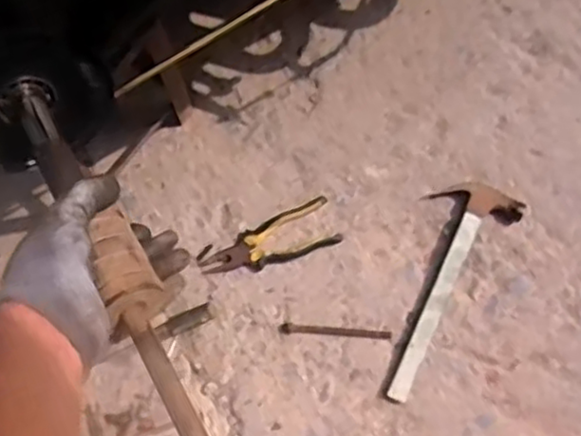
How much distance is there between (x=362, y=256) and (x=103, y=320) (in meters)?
0.634

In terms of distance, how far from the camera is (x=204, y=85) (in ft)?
3.614

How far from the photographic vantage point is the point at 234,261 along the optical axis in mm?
1019

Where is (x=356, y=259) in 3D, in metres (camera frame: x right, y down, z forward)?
(0.097, 0.062, 1.041)

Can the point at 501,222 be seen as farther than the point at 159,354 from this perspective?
Yes

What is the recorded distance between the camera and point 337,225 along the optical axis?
41.65 inches

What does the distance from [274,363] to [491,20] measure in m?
0.621

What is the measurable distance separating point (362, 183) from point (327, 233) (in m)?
0.096

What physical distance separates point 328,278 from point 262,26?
1.347 feet

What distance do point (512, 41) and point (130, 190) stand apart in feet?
2.067

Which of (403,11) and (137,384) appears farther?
(403,11)

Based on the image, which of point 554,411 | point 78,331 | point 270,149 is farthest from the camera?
point 270,149

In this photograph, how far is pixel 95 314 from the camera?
17.69 inches

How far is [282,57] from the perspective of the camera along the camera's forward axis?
1117 mm

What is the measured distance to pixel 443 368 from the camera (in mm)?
1002

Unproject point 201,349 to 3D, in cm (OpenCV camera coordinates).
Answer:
(-12.8, 18.9, 101.9)

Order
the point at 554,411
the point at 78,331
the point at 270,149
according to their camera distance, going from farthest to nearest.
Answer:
the point at 270,149 → the point at 554,411 → the point at 78,331

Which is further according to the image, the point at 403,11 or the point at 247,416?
the point at 403,11

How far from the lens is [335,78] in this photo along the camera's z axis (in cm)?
110.5

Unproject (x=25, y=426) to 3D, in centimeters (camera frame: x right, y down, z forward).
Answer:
(-12.6, 9.9, 33.7)

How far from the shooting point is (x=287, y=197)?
1.076 m

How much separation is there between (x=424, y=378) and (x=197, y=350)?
0.327 m

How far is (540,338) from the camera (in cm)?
100.6
